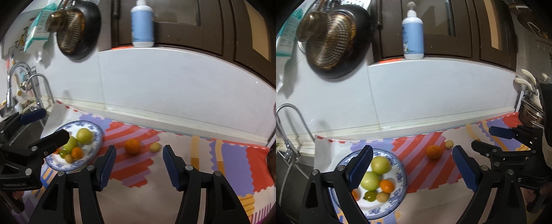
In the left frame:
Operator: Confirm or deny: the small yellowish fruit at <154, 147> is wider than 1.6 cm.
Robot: Yep
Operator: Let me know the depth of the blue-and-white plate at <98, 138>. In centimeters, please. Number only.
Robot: 30.1
